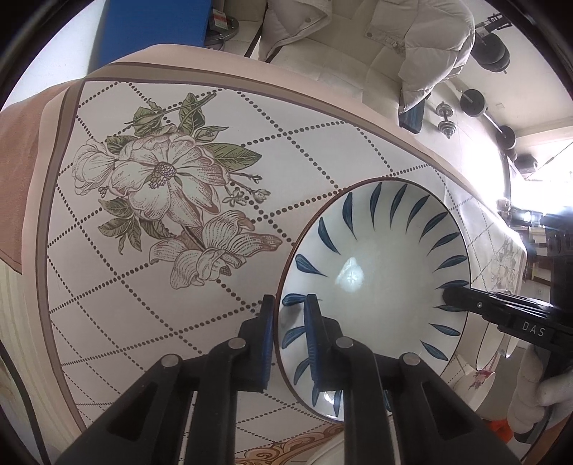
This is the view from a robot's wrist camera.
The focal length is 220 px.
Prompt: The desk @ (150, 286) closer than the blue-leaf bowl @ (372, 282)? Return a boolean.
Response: true

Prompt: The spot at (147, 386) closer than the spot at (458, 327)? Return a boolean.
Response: true

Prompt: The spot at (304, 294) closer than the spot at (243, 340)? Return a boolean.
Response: false

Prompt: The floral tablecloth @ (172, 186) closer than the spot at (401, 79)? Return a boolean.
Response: true

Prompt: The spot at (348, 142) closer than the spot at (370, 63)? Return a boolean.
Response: true

